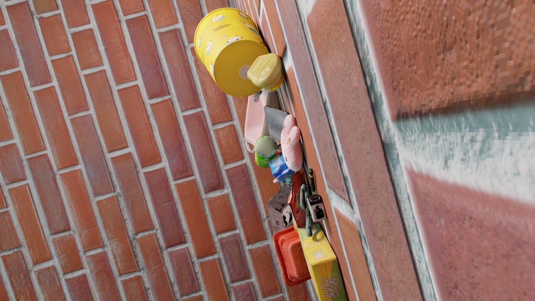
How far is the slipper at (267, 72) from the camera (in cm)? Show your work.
Edge pixels: (269, 53), (269, 91)
Actual size across the view ≈ 9.9 cm
Apparent size = 91 - 53 = 38 px
Focal length ≈ 380 px
Depth = focal length * actual size / apparent size = 380 * 9.9 / 38 = 99.0 cm
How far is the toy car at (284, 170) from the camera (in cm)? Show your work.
Edge pixels: (276, 159), (289, 176)
Actual size across the view ≈ 8.2 cm
Apparent size = sqrt((289 - 276)^2 + (176 - 159)^2) = 21 px
Depth = focal length * actual size / apparent size = 380 * 8.2 / 21 = 148.4 cm
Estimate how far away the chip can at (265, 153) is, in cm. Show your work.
Edge pixels: (266, 135), (265, 168)
Actual size across the view ≈ 10.7 cm
Apparent size = sqrt((266 - 265)^2 + (168 - 135)^2) = 33 px
Depth = focal length * actual size / apparent size = 380 * 10.7 / 33 = 123.2 cm
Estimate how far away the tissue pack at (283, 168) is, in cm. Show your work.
Edge pixels: (268, 164), (299, 169)
Actual size across the view ≈ 9.5 cm
Apparent size = sqrt((299 - 268)^2 + (169 - 164)^2) = 31 px
Depth = focal length * actual size / apparent size = 380 * 9.5 / 31 = 116.5 cm
